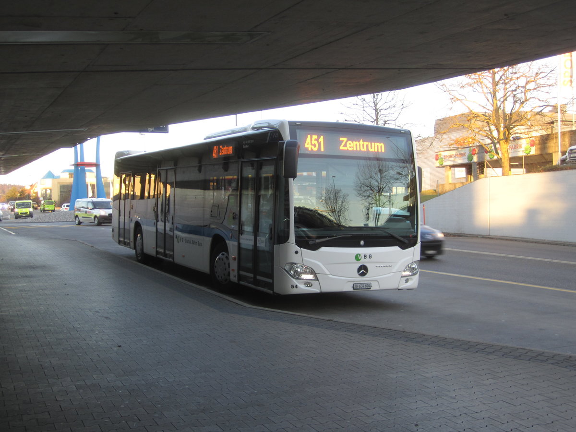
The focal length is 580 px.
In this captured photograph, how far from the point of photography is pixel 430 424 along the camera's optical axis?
181 inches

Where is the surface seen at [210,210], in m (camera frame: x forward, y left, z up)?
(11.58, 1.54, 0.10)

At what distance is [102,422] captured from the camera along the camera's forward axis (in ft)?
15.0

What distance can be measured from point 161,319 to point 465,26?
6540 millimetres

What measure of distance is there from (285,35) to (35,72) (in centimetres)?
511

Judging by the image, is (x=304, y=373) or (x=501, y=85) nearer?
(x=304, y=373)

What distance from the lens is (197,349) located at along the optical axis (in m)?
6.73

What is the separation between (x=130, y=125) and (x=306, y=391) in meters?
17.2

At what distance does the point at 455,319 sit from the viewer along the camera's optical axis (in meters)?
8.91

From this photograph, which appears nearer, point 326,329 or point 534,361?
point 534,361

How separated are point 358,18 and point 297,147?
2110 millimetres

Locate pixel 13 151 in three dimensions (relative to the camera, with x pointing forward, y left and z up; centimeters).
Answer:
(2956, 1405, 330)

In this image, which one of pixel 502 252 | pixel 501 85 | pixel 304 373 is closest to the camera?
pixel 304 373

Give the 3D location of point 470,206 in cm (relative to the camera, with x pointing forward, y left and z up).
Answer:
(3061, -967, 50)

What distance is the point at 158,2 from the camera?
7.45 metres

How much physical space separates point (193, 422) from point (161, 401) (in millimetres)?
573

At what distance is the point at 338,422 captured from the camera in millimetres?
4602

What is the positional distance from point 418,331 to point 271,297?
143 inches

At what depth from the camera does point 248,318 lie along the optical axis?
8414mm

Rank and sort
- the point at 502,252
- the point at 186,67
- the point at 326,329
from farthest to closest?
the point at 502,252 → the point at 186,67 → the point at 326,329

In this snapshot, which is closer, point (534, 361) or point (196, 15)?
point (534, 361)

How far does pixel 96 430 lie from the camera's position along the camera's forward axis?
4.41 metres

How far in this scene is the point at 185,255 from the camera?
1284cm
